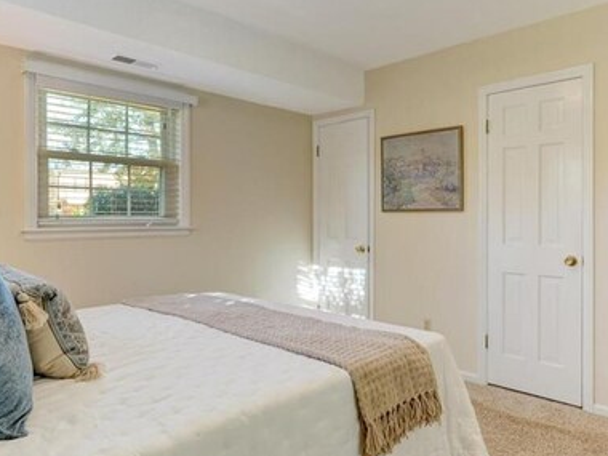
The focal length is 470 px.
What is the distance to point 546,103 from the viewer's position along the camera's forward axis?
110 inches

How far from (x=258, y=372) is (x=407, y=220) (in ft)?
8.07

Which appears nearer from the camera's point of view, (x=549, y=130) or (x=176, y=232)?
(x=549, y=130)

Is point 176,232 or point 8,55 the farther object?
point 176,232

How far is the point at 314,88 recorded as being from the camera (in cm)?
348

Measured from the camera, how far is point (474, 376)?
10.5 ft

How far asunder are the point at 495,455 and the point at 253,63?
2644 mm

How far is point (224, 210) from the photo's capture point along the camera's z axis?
3.78 metres

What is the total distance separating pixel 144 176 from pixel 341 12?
1.74 meters

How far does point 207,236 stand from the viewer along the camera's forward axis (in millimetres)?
3679

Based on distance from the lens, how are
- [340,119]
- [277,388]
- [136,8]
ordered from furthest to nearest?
1. [340,119]
2. [136,8]
3. [277,388]

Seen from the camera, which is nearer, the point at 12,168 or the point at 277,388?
the point at 277,388

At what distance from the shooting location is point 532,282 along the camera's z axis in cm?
290

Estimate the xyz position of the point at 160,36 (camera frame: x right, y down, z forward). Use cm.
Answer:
(-78, -106, 265)

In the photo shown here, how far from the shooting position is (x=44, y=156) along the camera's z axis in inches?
116

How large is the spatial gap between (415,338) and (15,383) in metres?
1.18

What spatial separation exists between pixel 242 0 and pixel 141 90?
3.35ft

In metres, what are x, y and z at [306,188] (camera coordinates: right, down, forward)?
(0.04, -0.38, 4.35)

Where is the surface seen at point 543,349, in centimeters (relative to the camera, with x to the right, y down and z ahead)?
(152, 77, 286)

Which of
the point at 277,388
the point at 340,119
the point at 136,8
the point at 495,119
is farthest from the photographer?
the point at 340,119

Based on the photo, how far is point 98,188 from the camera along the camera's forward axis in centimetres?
319

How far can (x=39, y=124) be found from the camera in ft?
9.56

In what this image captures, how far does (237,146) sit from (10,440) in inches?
118
